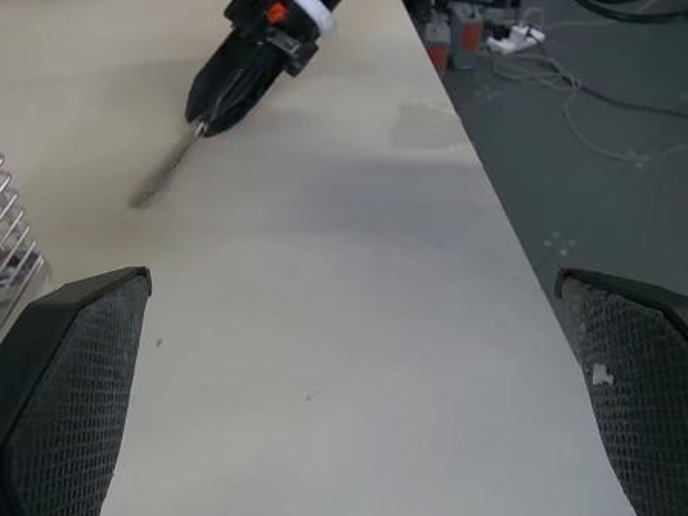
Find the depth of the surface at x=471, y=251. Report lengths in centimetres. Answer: 35.1 centimetres
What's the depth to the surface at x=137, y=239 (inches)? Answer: 13.1 inches
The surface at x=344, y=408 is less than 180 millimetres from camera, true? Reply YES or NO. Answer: NO
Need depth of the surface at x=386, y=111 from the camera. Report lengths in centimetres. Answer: 44.8 centimetres
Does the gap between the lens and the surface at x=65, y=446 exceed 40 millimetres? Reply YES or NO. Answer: YES
